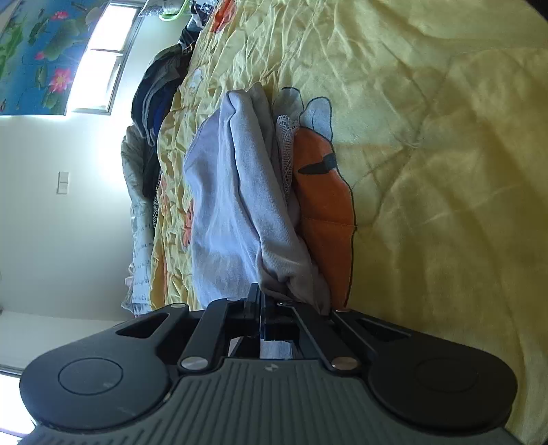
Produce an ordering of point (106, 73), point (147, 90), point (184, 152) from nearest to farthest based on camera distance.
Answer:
point (184, 152) < point (147, 90) < point (106, 73)

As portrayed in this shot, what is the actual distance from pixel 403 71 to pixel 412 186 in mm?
55

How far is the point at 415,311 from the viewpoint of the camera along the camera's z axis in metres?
0.087

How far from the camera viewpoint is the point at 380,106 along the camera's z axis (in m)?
0.102

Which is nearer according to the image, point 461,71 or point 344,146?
point 461,71

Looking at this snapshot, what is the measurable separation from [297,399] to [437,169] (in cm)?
9.0

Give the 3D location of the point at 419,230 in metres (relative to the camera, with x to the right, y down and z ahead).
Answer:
(0.059, 0.000, 0.089)

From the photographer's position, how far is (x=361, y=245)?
0.114 m

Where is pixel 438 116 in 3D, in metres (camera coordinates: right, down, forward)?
(0.067, -0.045, 0.078)

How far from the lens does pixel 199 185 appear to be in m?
0.253

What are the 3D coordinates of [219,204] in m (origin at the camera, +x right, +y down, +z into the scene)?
(-0.040, -0.020, 0.195)

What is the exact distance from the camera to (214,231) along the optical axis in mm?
199

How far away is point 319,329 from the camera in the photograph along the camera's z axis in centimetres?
7.4

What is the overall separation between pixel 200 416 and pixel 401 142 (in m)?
0.115

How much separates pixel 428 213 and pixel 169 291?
1.786ft

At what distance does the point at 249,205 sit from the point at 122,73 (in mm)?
2167

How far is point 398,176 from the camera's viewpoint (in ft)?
0.318

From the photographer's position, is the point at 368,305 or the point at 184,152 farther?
the point at 184,152

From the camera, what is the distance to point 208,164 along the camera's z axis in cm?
25.1

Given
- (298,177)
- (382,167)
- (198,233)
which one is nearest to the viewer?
(382,167)

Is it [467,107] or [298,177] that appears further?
[298,177]

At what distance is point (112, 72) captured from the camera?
1458 millimetres

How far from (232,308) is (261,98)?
0.160m
